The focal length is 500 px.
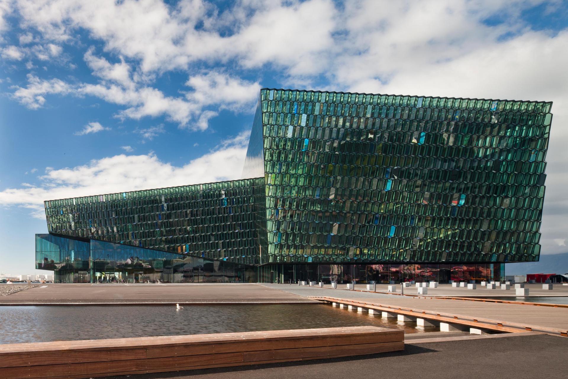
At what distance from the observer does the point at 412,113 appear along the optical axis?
69.9m

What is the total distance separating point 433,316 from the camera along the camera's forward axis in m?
16.5

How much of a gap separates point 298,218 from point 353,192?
8401 mm

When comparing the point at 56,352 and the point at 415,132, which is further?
the point at 415,132

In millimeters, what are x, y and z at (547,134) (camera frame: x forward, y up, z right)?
(72188, 7953, 37976)

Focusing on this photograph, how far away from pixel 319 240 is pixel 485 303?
153 ft

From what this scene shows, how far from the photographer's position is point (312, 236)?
67.7 meters

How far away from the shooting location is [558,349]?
998cm

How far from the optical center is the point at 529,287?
5856 centimetres

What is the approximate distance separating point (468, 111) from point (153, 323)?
62861mm

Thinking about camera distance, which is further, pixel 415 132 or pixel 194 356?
pixel 415 132

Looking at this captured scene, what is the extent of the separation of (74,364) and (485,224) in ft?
235

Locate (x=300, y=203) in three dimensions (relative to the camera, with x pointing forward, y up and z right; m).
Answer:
(67.69, -1.86, 2.26)

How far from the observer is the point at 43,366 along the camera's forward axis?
7574mm

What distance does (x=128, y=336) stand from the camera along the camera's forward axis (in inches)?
604

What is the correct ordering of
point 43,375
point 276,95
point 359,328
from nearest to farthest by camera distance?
1. point 43,375
2. point 359,328
3. point 276,95

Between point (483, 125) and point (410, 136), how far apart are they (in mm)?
10969

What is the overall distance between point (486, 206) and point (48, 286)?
60289 mm

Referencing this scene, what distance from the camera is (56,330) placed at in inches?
678

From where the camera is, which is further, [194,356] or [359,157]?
[359,157]

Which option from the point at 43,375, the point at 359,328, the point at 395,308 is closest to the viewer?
the point at 43,375

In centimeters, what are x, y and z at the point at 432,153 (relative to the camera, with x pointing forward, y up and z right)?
(7038, 505, 2081)

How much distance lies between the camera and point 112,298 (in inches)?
1305
